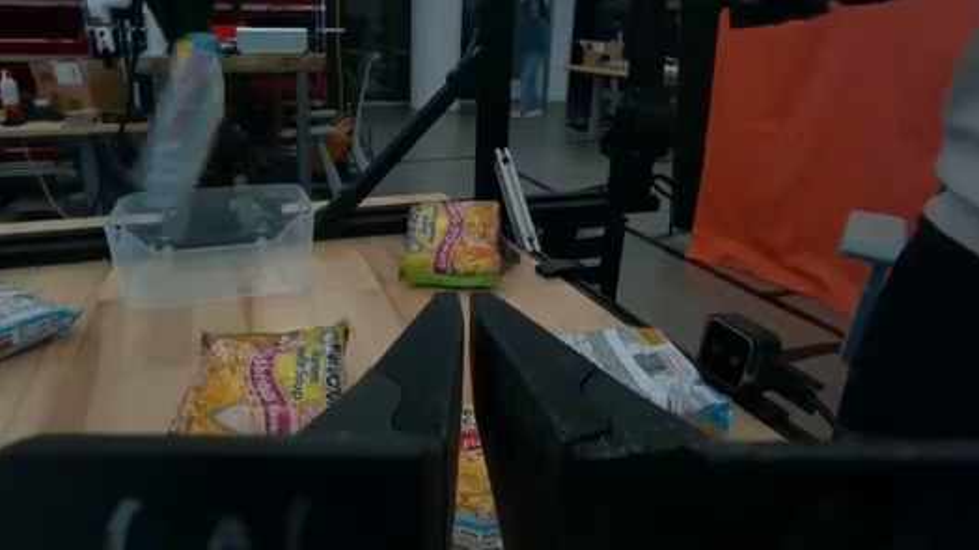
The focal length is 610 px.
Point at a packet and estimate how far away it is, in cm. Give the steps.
Position in the image: (263, 388)
Edges: (189, 390), (341, 375)
Apparent size = √((341 - 189)² + (390 - 375)²) = 153 px
Real size ≈ 9.8 cm
Distance from the camera = focal length · real size / apparent size = 610 · 9.8 / 153 = 39.1 cm
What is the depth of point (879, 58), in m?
2.126
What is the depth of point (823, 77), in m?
2.313
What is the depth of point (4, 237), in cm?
72.5
